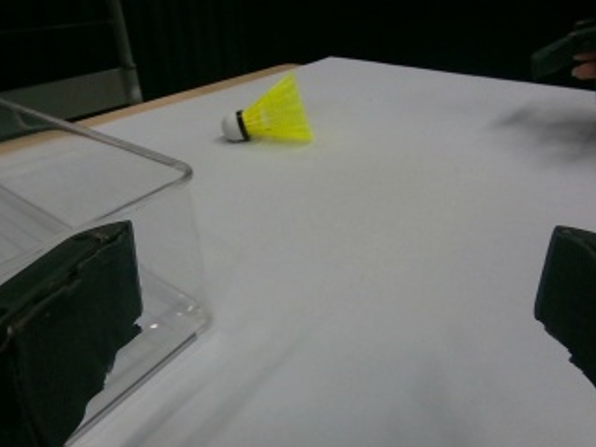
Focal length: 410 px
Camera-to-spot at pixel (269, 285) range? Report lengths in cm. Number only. 21.7
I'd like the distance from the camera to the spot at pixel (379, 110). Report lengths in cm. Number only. 46.5
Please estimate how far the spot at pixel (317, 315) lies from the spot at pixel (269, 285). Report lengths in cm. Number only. 3.3
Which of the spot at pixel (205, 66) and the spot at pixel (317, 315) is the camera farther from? spot at pixel (205, 66)
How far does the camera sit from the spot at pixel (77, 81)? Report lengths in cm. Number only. 122.9
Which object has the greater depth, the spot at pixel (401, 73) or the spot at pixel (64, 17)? spot at pixel (64, 17)
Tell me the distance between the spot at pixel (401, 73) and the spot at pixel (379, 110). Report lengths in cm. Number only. 18.7
